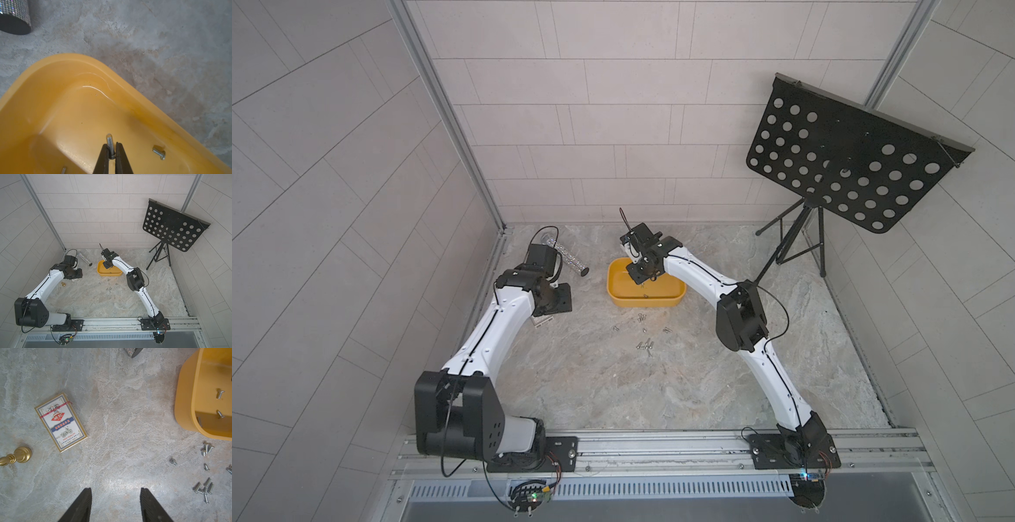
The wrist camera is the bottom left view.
jaw tip to the card pack located at column 61, row 421 distance ... 153 millimeters.
